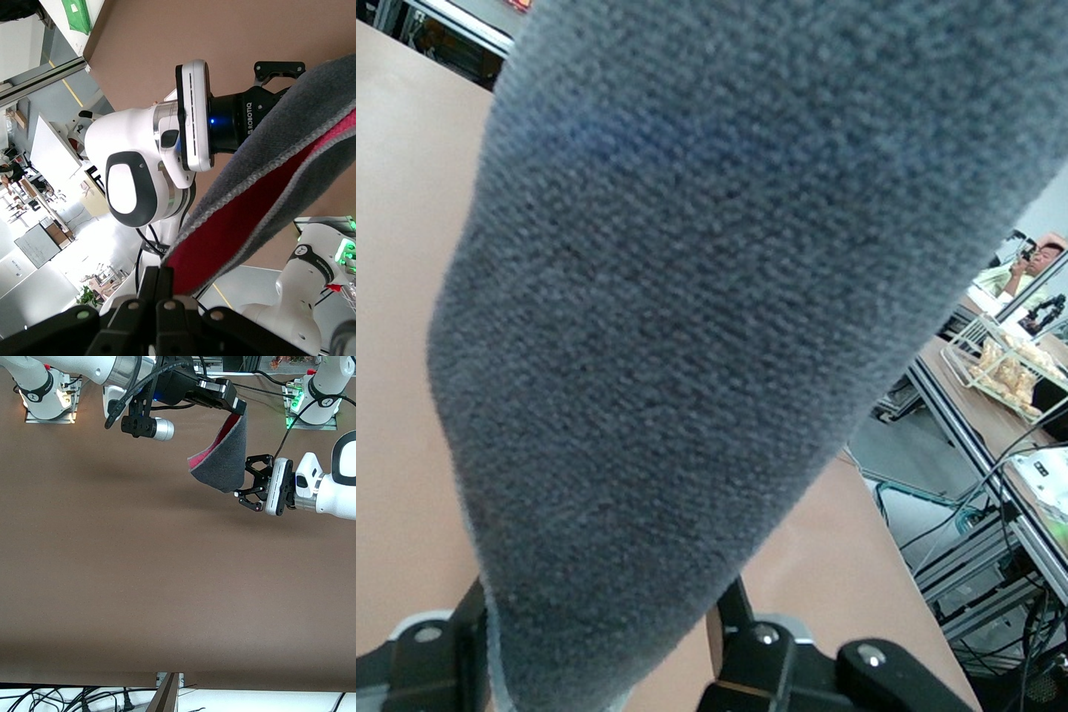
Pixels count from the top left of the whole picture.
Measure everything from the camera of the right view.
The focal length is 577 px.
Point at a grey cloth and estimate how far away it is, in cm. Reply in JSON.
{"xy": [719, 328], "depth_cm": 8.5}
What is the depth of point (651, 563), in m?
0.102
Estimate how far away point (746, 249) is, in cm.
8.0
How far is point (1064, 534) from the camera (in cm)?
138.0
